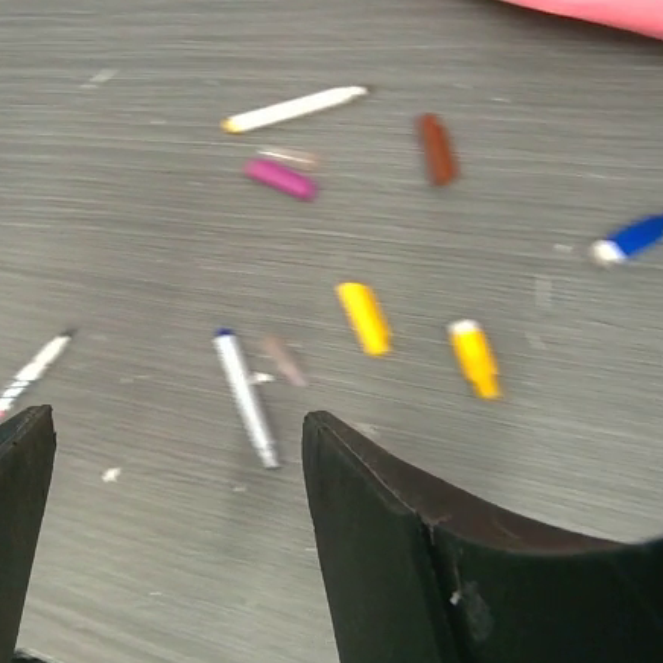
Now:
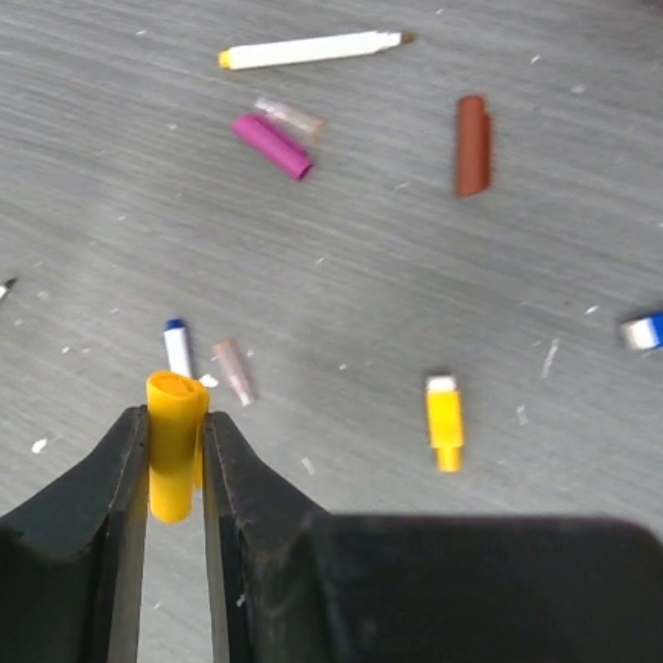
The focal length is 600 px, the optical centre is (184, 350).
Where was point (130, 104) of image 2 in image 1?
[156, 173]
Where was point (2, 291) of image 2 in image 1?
[61, 340]
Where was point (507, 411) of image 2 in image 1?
[522, 340]
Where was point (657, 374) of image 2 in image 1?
[630, 284]
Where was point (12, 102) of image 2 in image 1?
[55, 191]
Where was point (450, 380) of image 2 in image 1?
[470, 323]
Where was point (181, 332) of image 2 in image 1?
[231, 339]
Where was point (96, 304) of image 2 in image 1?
[149, 335]
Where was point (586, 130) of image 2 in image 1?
[515, 123]
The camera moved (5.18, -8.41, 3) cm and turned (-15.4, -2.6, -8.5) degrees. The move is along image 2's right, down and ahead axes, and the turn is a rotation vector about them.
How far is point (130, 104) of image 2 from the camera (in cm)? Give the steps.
Match in image 1: (156, 173)
Lens distortion: small
Corrected for the turn = (156, 173) rotated by (15.4, 2.6, 8.5) degrees = (224, -22)
Shift in y = -22 - 104 = -126 px
Pixels from centre = -22 - 350 = -372 px
Depth = (focal length × move down - pixels from centre × move ahead) / shift = (600 × (-8.41) - (-372) × 3) / (-126) = (-5046 - (-1116)) / (-126) = -3930 / (-126) = 31.2 cm
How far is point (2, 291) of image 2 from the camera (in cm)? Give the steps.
Match in image 1: (61, 340)
Lens distortion: small
Corrected for the turn = (61, 340) rotated by (15.4, 2.6, 8.5) degrees = (99, 158)
Shift in y = 158 - 291 = -133 px
Pixels from centre = 158 - 350 = -192 px
Depth = (focal length × move down - pixels from centre × move ahead) / shift = (600 × (-8.41) - (-192) × 3) / (-133) = (-5046 - (-576)) / (-133) = -4470 / (-133) = 33.6 cm
